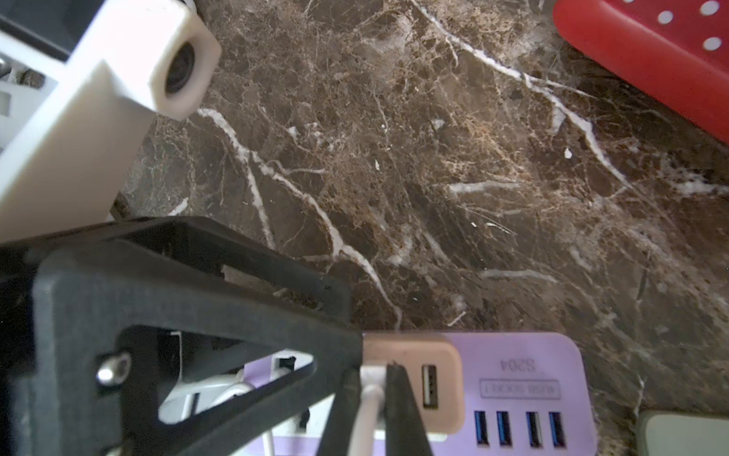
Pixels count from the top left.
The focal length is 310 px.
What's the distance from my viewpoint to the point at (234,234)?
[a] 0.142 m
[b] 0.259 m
a
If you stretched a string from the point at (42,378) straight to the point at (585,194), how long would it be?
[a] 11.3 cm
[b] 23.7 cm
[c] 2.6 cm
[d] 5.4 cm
b
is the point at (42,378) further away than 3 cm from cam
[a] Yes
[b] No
a
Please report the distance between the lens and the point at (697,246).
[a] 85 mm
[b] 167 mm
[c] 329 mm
b
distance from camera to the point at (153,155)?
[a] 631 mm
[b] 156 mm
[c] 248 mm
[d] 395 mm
c
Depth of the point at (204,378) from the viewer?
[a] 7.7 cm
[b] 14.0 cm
b
